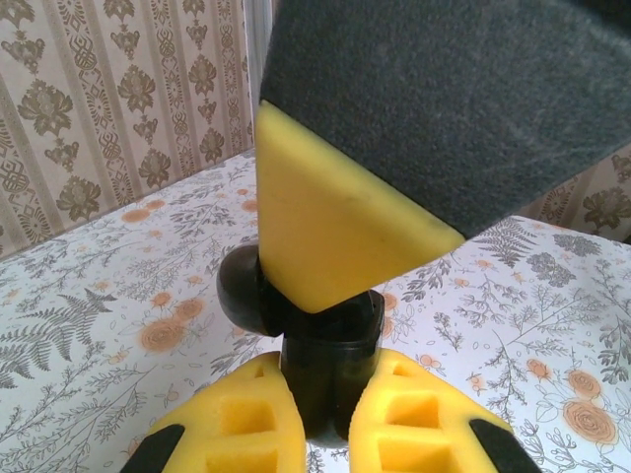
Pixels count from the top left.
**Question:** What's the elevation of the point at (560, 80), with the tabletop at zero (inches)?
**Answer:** 11.6 inches

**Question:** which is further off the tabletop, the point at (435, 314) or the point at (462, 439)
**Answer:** the point at (462, 439)

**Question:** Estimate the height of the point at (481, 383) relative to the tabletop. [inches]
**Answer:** 0.0 inches

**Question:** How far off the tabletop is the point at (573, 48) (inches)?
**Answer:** 11.7 inches

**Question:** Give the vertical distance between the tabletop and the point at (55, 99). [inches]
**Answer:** 6.6 inches

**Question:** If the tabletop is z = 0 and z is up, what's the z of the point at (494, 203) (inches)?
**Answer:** 11.1 inches

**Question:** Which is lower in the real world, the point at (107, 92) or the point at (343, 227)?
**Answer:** the point at (107, 92)

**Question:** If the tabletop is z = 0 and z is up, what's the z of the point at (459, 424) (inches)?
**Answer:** 9.7 inches

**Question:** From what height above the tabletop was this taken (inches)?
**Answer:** 11.9 inches

